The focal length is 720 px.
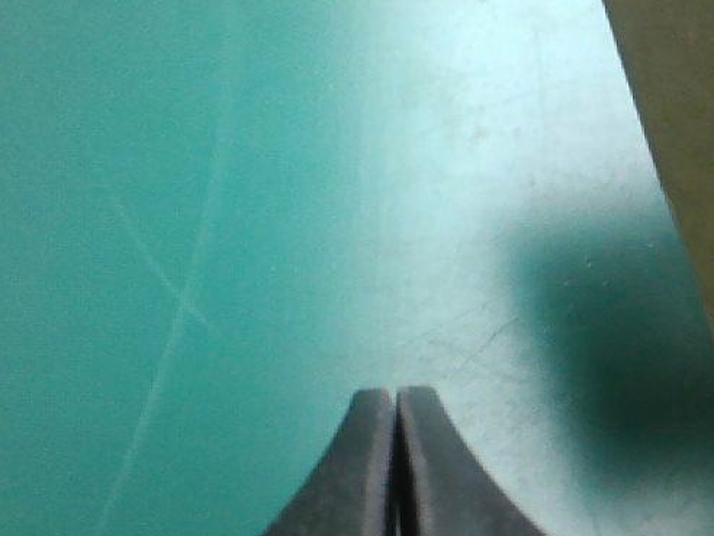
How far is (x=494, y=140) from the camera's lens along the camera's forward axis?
12.99 inches

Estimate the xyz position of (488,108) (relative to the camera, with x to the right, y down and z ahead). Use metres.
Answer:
(0.062, -0.075, 0.335)

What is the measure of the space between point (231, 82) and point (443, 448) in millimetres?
281

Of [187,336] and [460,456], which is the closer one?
[460,456]

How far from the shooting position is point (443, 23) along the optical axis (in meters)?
0.349

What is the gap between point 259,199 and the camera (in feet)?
1.061

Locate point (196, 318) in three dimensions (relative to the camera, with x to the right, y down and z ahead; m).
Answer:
(-0.067, 0.021, 0.307)

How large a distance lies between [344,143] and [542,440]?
0.156 meters

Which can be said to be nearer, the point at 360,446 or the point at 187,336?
the point at 360,446

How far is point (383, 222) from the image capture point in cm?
31.8

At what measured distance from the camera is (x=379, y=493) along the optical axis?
8.5cm

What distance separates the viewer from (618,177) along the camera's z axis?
323mm

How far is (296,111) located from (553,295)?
0.145 meters

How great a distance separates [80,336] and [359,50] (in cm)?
18.1

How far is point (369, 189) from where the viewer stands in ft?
1.059

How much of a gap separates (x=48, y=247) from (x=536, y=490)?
8.94 inches

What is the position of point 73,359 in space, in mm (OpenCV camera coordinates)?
(-116, 37, 302)

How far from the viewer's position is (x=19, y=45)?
1.139ft

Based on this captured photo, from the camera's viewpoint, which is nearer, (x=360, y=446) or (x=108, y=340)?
(x=360, y=446)

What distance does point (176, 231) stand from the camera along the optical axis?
1.047 ft

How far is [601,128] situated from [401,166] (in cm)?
9.6
